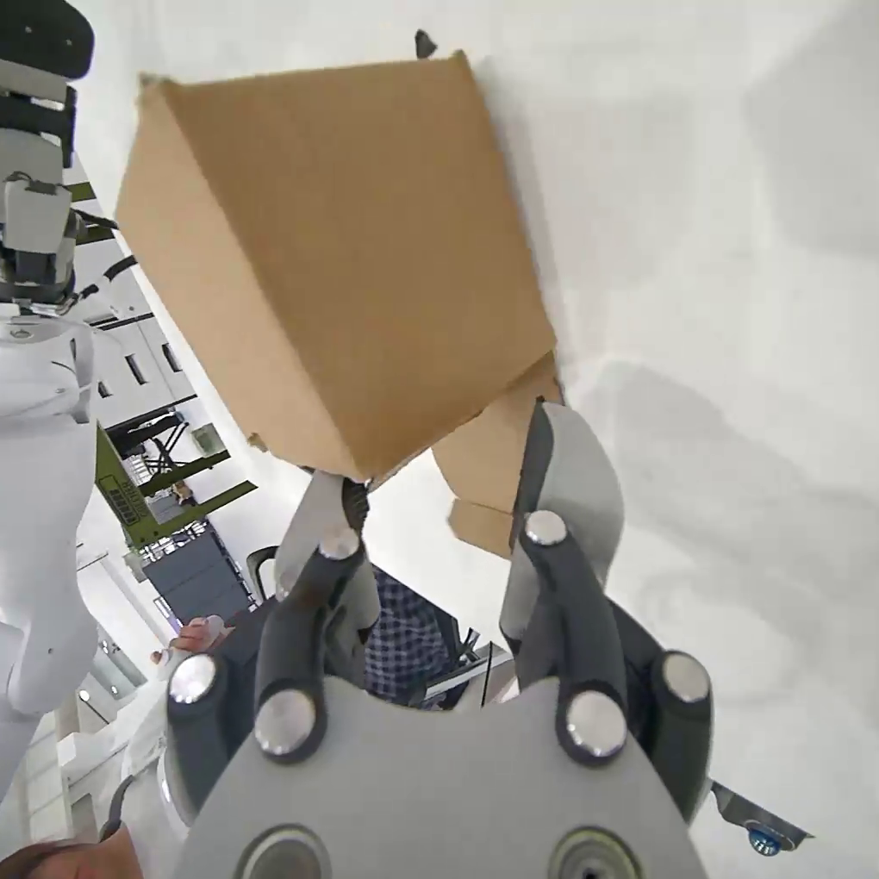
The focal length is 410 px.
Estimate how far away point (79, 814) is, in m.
2.884
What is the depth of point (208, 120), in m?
0.070
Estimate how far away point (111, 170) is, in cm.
35.8
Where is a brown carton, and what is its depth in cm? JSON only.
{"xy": [327, 232], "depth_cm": 8.6}
